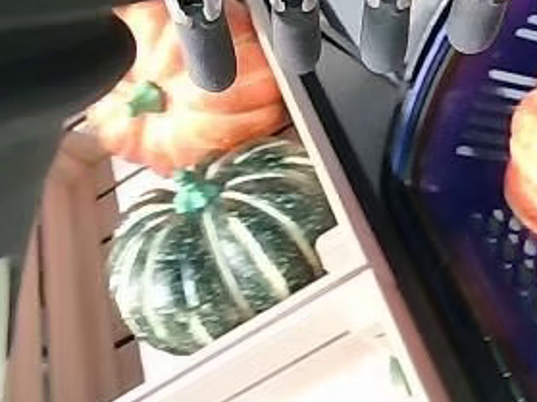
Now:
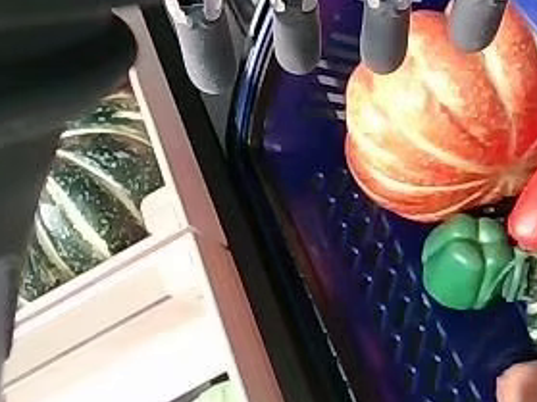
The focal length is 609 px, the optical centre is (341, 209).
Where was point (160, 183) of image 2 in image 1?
[333, 223]
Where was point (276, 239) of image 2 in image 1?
[444, 279]
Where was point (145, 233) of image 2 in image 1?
[322, 271]
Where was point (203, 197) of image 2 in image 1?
[370, 236]
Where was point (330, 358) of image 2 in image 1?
out of view
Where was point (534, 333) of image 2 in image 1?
out of view
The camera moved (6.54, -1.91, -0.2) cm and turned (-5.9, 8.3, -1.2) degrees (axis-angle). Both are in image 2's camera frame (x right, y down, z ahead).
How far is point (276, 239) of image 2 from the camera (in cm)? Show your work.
In image 1: (444, 279)
Lens distortion: small
Corrected for the turn = (444, 279) rotated by (5.9, -8.3, 1.2) degrees = (354, 217)
Parallax in x = 354 − 276 = 78 px
Pixels from centre = 354 − 341 = 13 px
Depth = (focal length × move right − pixels from centre × move ahead) ÷ parallax = (609 × 6.54 − 13 × (-0.2)) ÷ 78 = (3982.86 − (-2.6)) ÷ 78 = 3985.46 ÷ 78 = 51.1 cm
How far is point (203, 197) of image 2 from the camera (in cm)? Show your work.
In image 1: (370, 236)
Lens distortion: small
Corrected for the turn = (370, 236) rotated by (5.9, -8.3, 1.2) degrees = (282, 173)
Parallax in x = 282 − 203 = 79 px
Pixels from centre = 282 − 341 = -59 px
Depth = (focal length × move right − pixels from centre × move ahead) ÷ parallax = (609 × 6.54 − (-59) × (-0.2)) ÷ 79 = (3982.86 − 11.8) ÷ 79 = 3971.06 ÷ 79 = 50.3 cm
